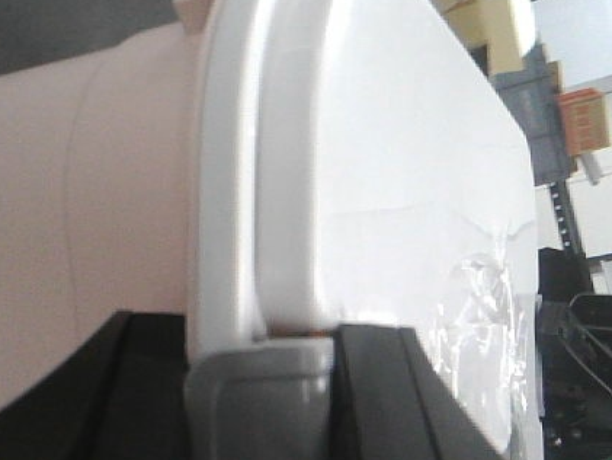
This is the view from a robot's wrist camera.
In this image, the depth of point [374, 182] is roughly 13.0 centimetres.
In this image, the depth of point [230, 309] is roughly 9.5 centimetres.
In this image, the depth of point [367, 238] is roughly 12.4 centimetres.
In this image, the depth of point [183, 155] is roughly 12.3 centimetres.
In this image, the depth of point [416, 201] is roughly 15.4 centimetres.
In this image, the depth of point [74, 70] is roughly 14.2 centimetres.
